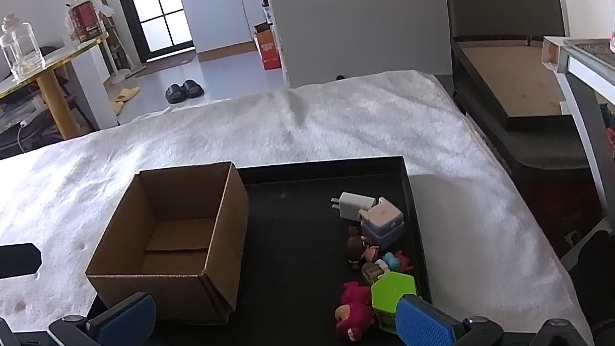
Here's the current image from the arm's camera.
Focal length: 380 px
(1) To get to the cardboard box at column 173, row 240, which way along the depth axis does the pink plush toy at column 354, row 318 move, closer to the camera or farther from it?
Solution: farther
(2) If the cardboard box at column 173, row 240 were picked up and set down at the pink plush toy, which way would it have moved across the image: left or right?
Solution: right
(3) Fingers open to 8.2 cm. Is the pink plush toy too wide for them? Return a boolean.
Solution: false
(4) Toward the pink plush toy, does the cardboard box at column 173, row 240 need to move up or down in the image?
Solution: down
